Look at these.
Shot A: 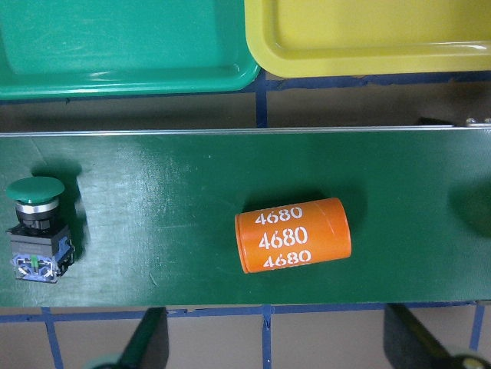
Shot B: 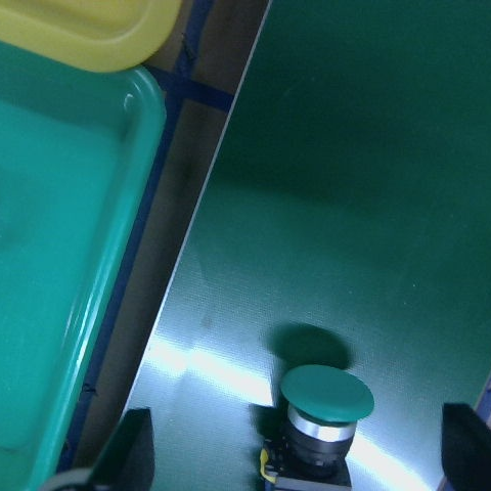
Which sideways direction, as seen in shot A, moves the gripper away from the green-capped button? Right.
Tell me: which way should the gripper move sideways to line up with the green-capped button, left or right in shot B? Right.
